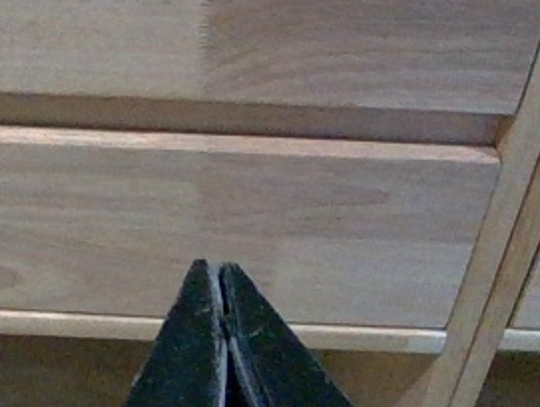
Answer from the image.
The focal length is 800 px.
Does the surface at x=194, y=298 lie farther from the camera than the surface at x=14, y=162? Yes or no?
No.
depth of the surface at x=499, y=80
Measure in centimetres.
42.4 cm.
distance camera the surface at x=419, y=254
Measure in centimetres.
49.4 cm.
